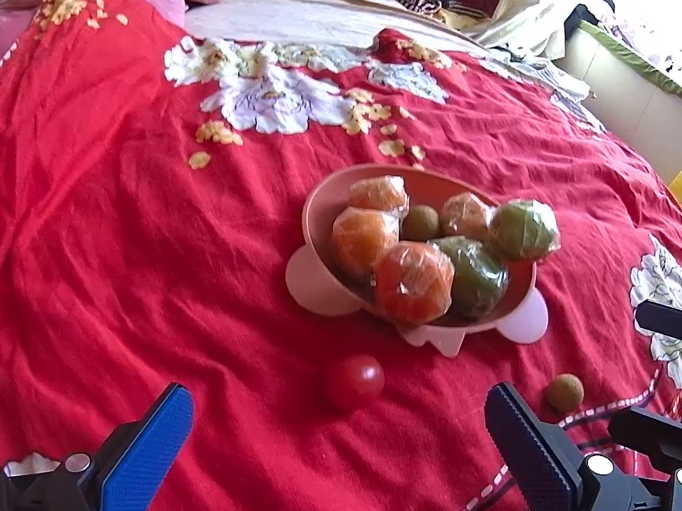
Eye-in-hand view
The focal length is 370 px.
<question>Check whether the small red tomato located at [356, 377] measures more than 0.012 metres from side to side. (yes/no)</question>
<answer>Yes</answer>
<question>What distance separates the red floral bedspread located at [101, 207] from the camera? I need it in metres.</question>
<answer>The depth is 0.212 metres.</answer>
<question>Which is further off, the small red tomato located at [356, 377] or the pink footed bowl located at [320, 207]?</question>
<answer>The pink footed bowl.</answer>
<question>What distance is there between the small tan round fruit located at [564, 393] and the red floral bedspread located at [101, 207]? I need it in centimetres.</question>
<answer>Roughly 32.1 centimetres.</answer>
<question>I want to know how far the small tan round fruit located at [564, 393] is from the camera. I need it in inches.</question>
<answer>Roughly 6.9 inches from the viewpoint.</answer>
